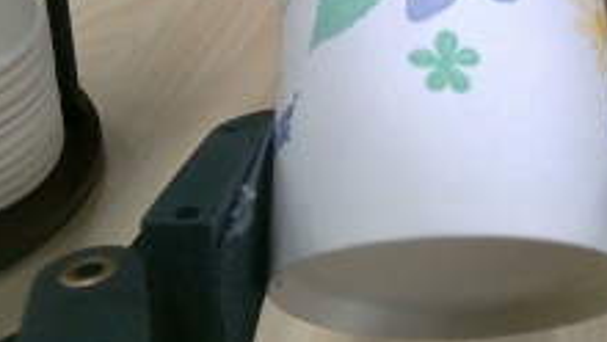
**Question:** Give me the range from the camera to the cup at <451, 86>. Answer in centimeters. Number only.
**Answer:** 7

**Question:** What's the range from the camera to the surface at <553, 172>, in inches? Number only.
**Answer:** 3

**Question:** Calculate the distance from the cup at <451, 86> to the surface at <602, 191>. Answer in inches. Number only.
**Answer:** 1

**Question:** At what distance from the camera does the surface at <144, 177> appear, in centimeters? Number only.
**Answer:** 23

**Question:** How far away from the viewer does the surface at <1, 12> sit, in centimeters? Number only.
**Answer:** 16

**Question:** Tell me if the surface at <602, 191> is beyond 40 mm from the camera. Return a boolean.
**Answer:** true

